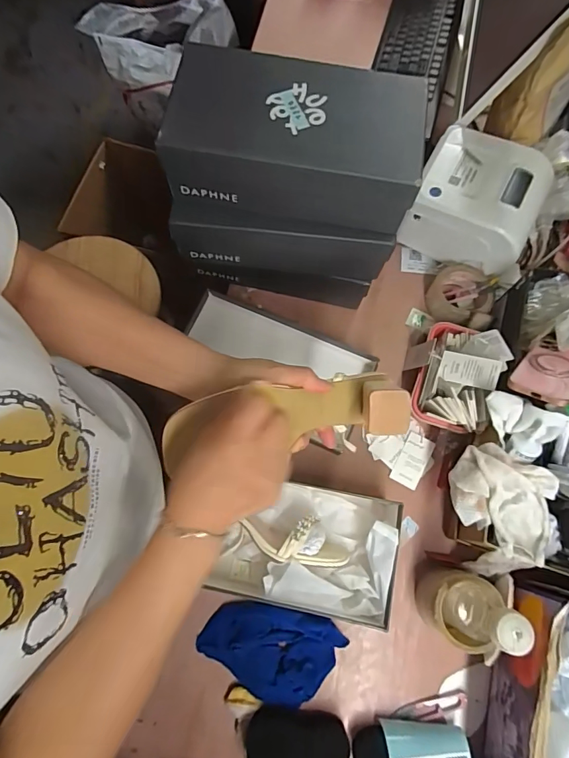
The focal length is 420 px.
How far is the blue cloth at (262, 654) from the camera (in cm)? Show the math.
Opposite edges: (215, 612), (321, 684)
True size: about 17.4 cm
Size in pixels = sqrt((321 - 215)^2 + (684 - 612)^2) = 128 px
Distance = focal length * true size / size in pixels = 420 * 17.4 / 128 = 57.1 cm
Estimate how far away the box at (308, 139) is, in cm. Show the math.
Opposite edges: (162, 120), (422, 158)
True size: about 33.0 cm
Size in pixels = sqrt((422 - 162)^2 + (158 - 120)^2) = 263 px
Distance = focal length * true size / size in pixels = 420 * 33.0 / 263 = 52.7 cm
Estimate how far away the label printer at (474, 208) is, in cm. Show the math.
Opposite edges: (498, 137), (444, 262)
True size: about 22.6 cm
Size in pixels = sqrt((498 - 444)^2 + (262 - 137)^2) = 136 px
Distance = focal length * true size / size in pixels = 420 * 22.6 / 136 = 69.8 cm
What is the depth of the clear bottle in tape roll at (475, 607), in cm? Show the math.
Opposite edges: (426, 572), (526, 655)
True size: about 15.8 cm
Size in pixels = sqrt((526 - 426)^2 + (655 - 572)^2) = 130 px
Distance = focal length * true size / size in pixels = 420 * 15.8 / 130 = 51.0 cm
